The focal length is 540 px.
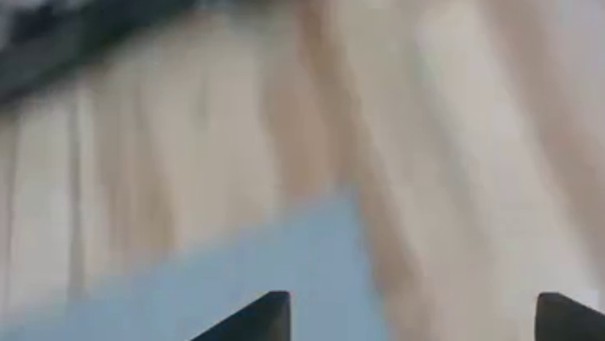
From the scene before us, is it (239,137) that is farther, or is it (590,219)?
(239,137)

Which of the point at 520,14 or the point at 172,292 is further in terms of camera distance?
the point at 172,292

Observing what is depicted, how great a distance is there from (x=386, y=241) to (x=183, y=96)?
22.4cm

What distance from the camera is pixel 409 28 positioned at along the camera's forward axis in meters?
0.392

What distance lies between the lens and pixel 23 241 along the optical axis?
0.490m

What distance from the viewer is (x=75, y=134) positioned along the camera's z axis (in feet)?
1.672

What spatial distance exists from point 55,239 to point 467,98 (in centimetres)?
35.7

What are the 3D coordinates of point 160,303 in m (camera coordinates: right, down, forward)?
(-0.104, 0.099, 0.402)

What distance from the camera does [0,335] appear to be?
462 millimetres

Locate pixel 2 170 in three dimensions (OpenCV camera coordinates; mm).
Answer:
(-279, 2, 537)

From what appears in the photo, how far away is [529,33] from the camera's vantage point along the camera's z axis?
34.8 cm

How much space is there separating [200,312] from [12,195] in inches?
9.68

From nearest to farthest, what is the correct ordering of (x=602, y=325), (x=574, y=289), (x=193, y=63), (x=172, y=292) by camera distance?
(x=602, y=325)
(x=574, y=289)
(x=172, y=292)
(x=193, y=63)

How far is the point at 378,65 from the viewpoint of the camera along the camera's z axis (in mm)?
392

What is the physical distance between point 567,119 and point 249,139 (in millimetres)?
227

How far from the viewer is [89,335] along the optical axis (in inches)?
16.55

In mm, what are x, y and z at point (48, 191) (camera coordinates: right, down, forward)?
(-222, 20, 499)

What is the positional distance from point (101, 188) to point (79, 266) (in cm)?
6.6

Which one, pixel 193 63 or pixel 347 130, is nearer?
pixel 347 130

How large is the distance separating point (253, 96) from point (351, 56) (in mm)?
85

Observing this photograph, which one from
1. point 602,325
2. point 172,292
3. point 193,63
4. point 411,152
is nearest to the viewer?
point 602,325

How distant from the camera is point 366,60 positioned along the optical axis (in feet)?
1.308

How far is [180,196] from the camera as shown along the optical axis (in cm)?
43.0
